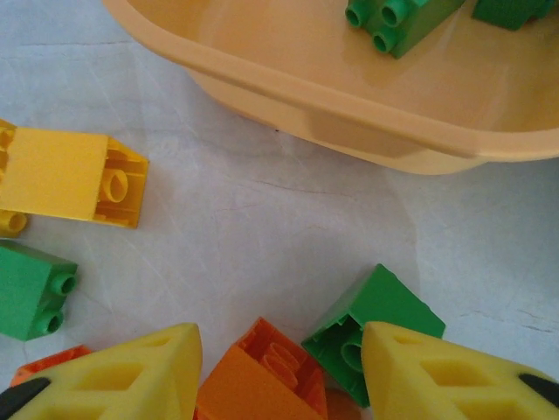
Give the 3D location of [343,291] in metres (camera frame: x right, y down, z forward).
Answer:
(0.027, 0.032, 0.137)

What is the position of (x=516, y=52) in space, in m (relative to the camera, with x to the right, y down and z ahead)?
(0.099, -0.065, 0.139)

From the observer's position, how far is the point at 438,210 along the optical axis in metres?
0.137

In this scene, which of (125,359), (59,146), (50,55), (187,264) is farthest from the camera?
(50,55)

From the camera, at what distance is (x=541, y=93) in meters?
0.129

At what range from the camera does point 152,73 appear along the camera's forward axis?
0.160 metres

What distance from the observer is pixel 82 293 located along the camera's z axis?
14.8 centimetres

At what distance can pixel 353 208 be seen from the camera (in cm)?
14.1

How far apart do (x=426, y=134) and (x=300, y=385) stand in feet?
0.267

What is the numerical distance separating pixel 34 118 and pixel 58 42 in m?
0.040

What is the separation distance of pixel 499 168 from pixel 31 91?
0.215 meters

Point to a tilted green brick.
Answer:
(384, 316)

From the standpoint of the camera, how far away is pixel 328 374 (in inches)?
5.09

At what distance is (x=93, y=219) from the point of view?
0.396 feet

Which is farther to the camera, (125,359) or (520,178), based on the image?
(520,178)

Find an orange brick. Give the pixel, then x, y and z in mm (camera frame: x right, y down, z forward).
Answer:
(263, 381), at (-3, 45, 91)

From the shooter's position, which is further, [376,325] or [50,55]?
[50,55]

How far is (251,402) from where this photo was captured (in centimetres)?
9.0

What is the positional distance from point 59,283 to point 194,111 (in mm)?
91
